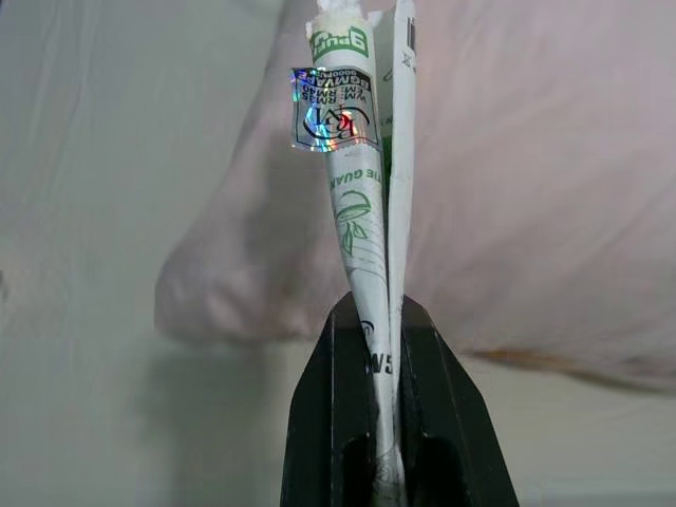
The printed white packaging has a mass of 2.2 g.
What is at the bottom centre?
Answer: It is a pair of black gripper jaws.
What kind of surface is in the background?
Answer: It is a pale fabric surface that looks like a bed sheet.
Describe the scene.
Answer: A black gripper holds a narrow, folded piece of white packaging with green and black printing and a shiny holographic sticker. Behind it are a pale pinkish pillow-like item and a light-coloured sheet.
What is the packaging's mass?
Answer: 2.2 g
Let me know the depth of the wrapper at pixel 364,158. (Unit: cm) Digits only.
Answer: 9.4
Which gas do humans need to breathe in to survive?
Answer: Humans need to breathe in oxygen.
